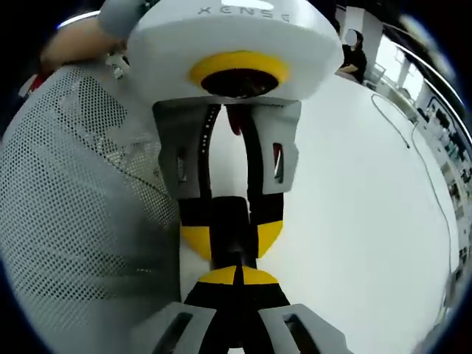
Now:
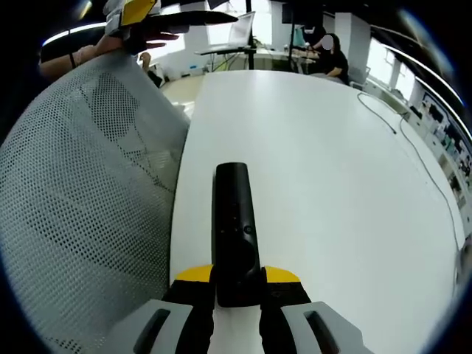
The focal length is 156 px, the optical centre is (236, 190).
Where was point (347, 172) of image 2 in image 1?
[363, 205]
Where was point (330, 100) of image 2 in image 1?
[346, 105]
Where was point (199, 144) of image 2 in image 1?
hidden
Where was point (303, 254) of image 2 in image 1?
[309, 299]
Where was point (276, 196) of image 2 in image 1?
[291, 240]
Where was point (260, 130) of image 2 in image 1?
hidden
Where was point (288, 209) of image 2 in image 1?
[301, 254]
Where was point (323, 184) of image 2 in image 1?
[338, 222]
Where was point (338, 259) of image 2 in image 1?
[340, 301]
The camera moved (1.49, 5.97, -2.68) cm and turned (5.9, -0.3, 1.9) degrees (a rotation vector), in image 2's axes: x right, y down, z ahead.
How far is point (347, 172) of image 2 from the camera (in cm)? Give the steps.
Match in image 1: (363, 205)
Lens distortion: too large to triangulate
Depth by eye ≈ 19.1 cm
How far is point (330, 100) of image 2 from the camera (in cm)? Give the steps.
Match in image 1: (346, 105)
Lens distortion: too large to triangulate
Depth by eye ≈ 36.1 cm
